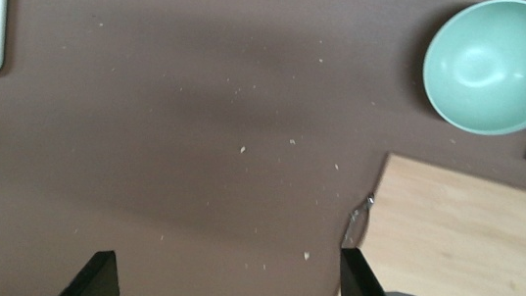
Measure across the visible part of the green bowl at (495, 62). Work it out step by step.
True span ≈ 13.3 cm
Edges: (494, 0), (494, 133)
Apparent span = 133 - 0 = 133 px
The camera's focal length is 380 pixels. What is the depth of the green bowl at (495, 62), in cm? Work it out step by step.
Distance from the camera = focal length * true span / apparent span = 380 * 13.3 / 133 = 38.0 cm
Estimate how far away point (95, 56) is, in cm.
50.7
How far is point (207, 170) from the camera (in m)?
0.517
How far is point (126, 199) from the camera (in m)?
0.554
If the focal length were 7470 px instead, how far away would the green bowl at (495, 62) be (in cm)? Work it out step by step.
Distance from the camera = focal length * true span / apparent span = 7470 * 13.3 / 133 = 747.0 cm
